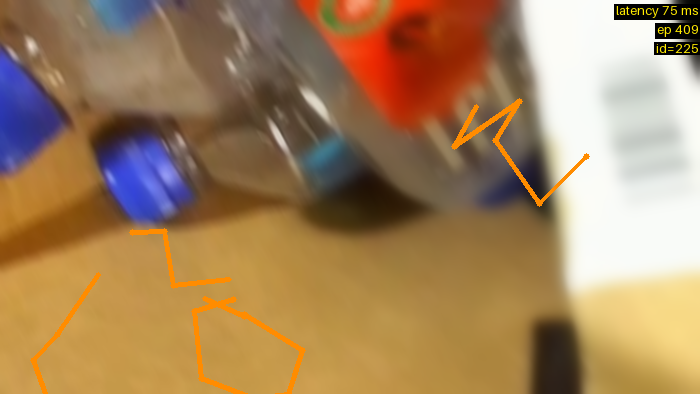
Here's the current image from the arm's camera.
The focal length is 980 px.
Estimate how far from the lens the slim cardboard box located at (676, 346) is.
I'd estimate 0.136m.
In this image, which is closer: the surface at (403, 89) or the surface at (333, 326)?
Pretty sure it's the surface at (403, 89).
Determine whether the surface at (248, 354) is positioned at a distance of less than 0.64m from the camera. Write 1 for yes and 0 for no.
1
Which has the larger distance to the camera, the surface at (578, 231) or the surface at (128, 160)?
The surface at (128, 160) sits farther back.
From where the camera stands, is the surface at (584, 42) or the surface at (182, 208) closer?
That's the surface at (584, 42).
